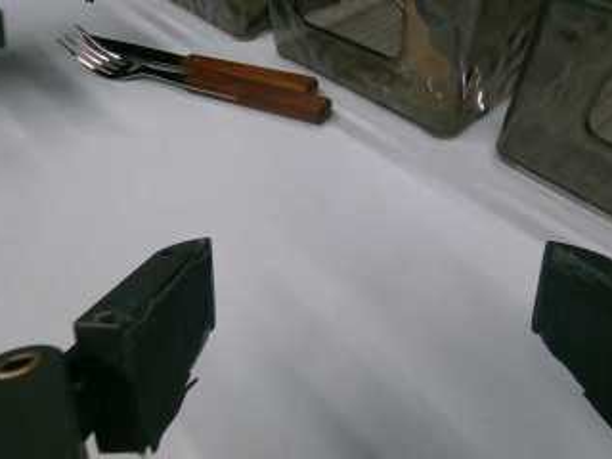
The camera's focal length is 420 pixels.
Operator: Find the distance between point [345, 127] and the camera. Roughly is fine. Don't use digits.
Robot: twenty-three centimetres
Operator: Find the distance between point [301, 182] and the camera. Roughly is fine. Don't use digits.
Robot: twenty centimetres
Operator: Find the distance between point [398, 215] and the camera. Roughly is fine. Don't use digits.
Robot: eighteen centimetres
Operator: Find the distance between point [197, 366] and the camera. Roughly is fine. Don't use digits.
Robot: fifteen centimetres
Operator: Find the distance between point [83, 240] and the camera. Roughly is fine. Don't use digits.
Robot: nineteen centimetres
